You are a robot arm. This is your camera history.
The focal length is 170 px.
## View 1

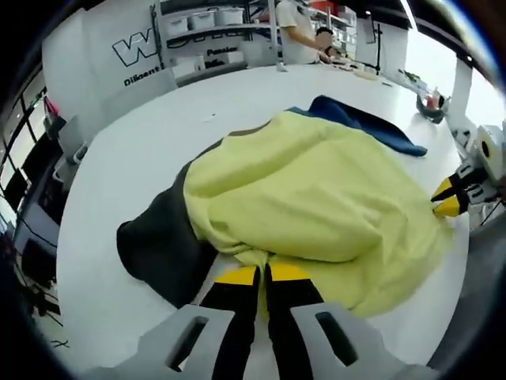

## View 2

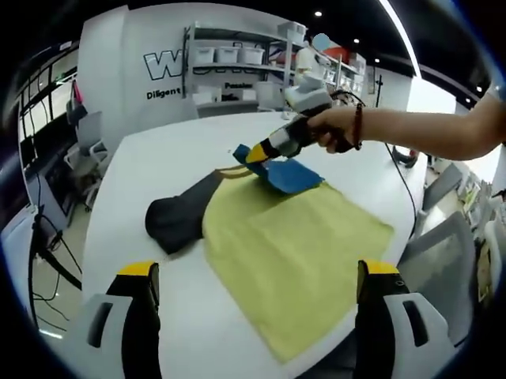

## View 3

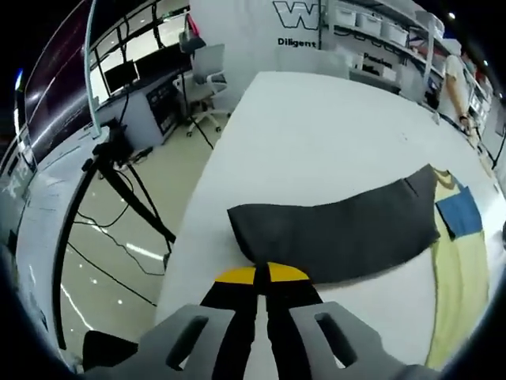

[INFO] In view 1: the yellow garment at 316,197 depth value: 0.15 metres.
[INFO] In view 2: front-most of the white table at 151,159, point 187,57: The white table at 151,159.
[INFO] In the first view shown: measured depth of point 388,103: 0.44 metres.
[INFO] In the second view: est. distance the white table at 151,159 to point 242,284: 0.53 metres.
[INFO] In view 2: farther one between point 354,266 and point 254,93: Point 254,93.
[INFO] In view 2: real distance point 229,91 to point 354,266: 2.96 metres.
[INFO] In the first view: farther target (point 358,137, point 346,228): Point 358,137.
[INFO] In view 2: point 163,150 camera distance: 0.57 metres.
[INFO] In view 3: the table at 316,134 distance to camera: 0.31 metres.
